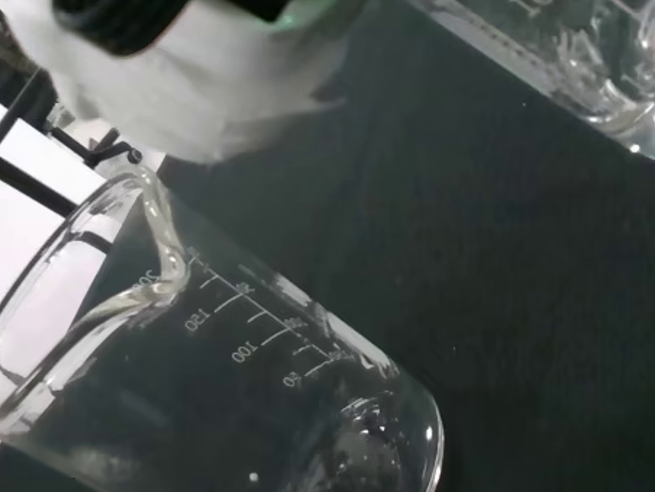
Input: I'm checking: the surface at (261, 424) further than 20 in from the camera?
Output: Nope.
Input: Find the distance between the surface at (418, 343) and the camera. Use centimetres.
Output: 25.7 cm.
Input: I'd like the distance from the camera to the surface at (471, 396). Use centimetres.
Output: 22.5 cm.
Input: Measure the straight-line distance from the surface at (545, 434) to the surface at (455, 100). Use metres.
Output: 0.164 m.
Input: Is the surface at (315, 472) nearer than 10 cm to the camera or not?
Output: Nope.
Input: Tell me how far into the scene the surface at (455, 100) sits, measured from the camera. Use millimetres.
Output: 331 mm.
